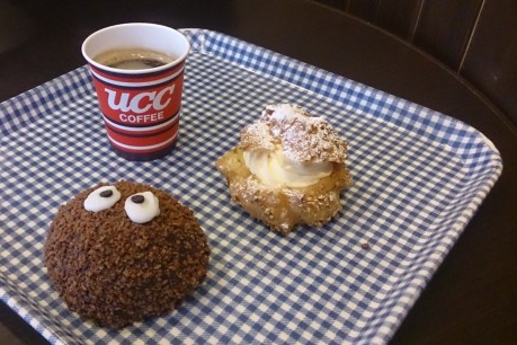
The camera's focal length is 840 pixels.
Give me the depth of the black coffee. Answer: I'd estimate 56.2cm.
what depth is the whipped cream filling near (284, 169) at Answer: It's about 51.5cm away.
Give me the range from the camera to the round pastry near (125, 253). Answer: Maybe 45.1cm.
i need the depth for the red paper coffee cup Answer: It's 52.4cm away.
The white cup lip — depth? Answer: 51.6cm, roughly.
